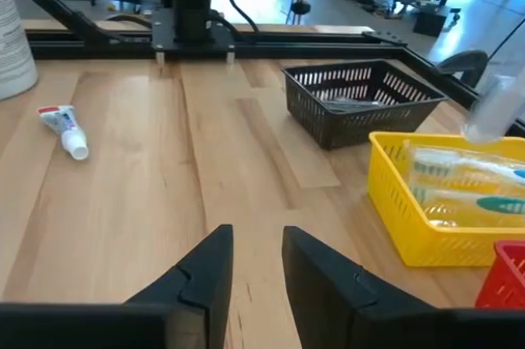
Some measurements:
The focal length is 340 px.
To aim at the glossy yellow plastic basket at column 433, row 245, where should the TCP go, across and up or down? Slide 12.4 cm right and 6.5 cm down.
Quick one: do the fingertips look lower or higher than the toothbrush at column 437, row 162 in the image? In the image, the fingertips appear lower than the toothbrush at column 437, row 162.
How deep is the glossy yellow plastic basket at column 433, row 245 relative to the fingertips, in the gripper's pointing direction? The glossy yellow plastic basket at column 433, row 245: 10.0 cm.
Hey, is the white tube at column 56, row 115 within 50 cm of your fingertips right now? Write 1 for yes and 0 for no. 1
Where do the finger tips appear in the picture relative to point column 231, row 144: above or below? In the picture, the finger tips are below point column 231, row 144.
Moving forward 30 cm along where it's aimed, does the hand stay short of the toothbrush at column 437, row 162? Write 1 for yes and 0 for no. 0
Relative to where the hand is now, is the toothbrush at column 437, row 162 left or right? Right, judging by the image.
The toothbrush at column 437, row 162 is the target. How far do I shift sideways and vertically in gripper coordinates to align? It's 15.8 cm right and 2.7 cm down.
